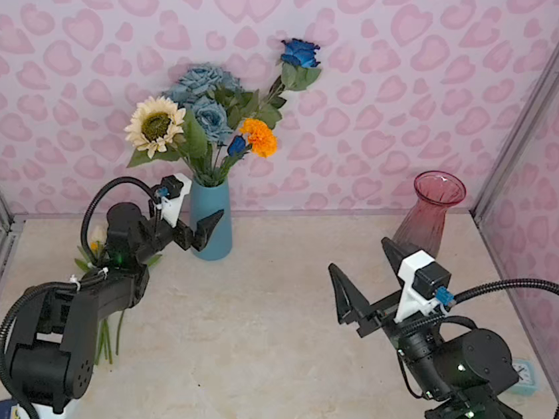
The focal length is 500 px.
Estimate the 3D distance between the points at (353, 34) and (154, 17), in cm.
37.3
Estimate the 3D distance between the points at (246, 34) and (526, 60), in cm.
55.1
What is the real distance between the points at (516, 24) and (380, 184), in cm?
42.2
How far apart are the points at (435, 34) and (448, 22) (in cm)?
2.9
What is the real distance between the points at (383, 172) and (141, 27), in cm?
62.8
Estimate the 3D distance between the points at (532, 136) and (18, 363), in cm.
109.7
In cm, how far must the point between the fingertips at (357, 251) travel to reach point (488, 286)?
18.2
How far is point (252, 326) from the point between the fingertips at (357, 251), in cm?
40.8
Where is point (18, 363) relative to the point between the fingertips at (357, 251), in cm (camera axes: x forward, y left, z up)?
-9.2, 42.4, -13.2
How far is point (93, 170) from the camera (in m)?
1.153
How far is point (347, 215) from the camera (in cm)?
123.4
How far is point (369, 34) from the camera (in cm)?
93.2
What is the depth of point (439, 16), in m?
0.908
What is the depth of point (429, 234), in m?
1.035
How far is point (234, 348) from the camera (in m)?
0.999
